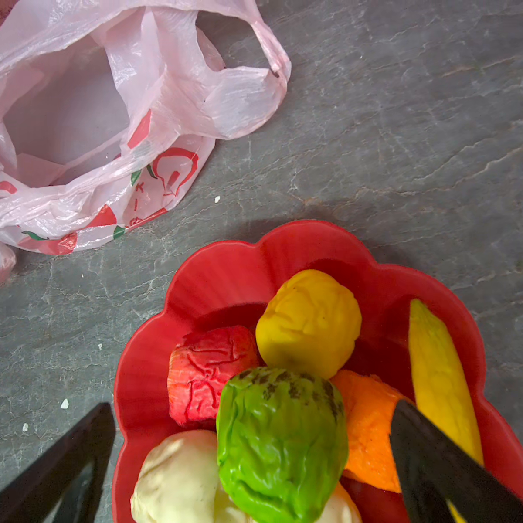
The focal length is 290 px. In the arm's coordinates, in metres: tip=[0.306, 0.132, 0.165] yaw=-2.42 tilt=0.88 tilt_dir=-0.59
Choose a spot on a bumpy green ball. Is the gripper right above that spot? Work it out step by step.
Bumpy green ball: at (283, 443)
Where the gripper would land: (272, 408)
Error right in the picture ≈ 0.005 m
Error up in the picture ≈ -0.012 m
Picture right, in the arm's axes = (cos(yaw), sin(yaw)) = (cos(-2.42), sin(-2.42)) = (-0.751, -0.661)
Picture up, in the arm's axes = (-sin(yaw), cos(yaw)) = (0.661, -0.751)
Move = error right × picture right + error up × picture up = 0.005 × (-0.751, -0.661) + (-0.012) × (0.661, -0.751) = (-0.012, 0.006) m
Goal = tip + move = (0.306, 0.132) + (-0.012, 0.006) = (0.294, 0.138) m
Length of the move = √((-0.012)² + 0.006²) = 0.013 m
Lined up (within 0.02 m)? 0.013 < 0.02, so yes
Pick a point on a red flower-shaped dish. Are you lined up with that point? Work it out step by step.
Red flower-shaped dish: at (225, 284)
Where the gripper would land: (272, 408)
Error right in the picture ≈ -0.054 m
Error up in the picture ≈ 0.079 m
Picture right, in the arm's axes = (cos(yaw), sin(yaw)) = (cos(-2.42), sin(-2.42)) = (-0.751, -0.661)
Picture up, in the arm's axes = (-sin(yaw), cos(yaw)) = (0.661, -0.751)
Move = error right × picture right + error up × picture up = -0.054 × (-0.751, -0.661) + 0.079 × (0.661, -0.751) = (0.093, -0.024) m
Goal = tip + move = (0.306, 0.132) + (0.093, -0.024) = (0.399, 0.108) m
Length of the move = √(0.093² + (-0.024)²) = 0.096 m
Lined up (within 0.02 m)? 0.096 ≥ 0.02, so no
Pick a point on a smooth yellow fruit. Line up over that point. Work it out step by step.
Smooth yellow fruit: at (309, 324)
Where the gripper would land: (272, 408)
Error right in the picture ≈ 0.017 m
Error up in the picture ≈ 0.040 m
Picture right, in the arm's axes = (cos(yaw), sin(yaw)) = (cos(-2.42), sin(-2.42)) = (-0.751, -0.661)
Picture up, in the arm's axes = (-sin(yaw), cos(yaw)) = (0.661, -0.751)
Move = error right × picture right + error up × picture up = 0.017 × (-0.751, -0.661) + 0.040 × (0.661, -0.751) = (0.014, -0.041) m
Goal = tip + move = (0.306, 0.132) + (0.014, -0.041) = (0.320, 0.091) m
Length of the move = √(0.014² + (-0.041)²) = 0.043 m
Lined up already (within 0.02 m)? 0.043 ≥ 0.02, so no
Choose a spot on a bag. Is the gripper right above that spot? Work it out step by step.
Bag: at (91, 146)
Where the gripper would land: (272, 408)
Error right in the picture ≈ -0.251 m
Error up in the picture ≈ 0.278 m
Picture right, in the arm's axes = (cos(yaw), sin(yaw)) = (cos(-2.42), sin(-2.42)) = (-0.751, -0.661)
Picture up, in the arm's axes = (-sin(yaw), cos(yaw)) = (0.661, -0.751)
Move = error right × picture right + error up × picture up = -0.251 × (-0.751, -0.661) + 0.278 × (0.661, -0.751) = (0.372, -0.043) m
Goal = tip + move = (0.306, 0.132) + (0.372, -0.043) = (0.678, 0.089) m
Length of the move = √(0.372² + (-0.043)²) = 0.374 m
Lined up (within 0.02 m)? 0.374 ≥ 0.02, so no
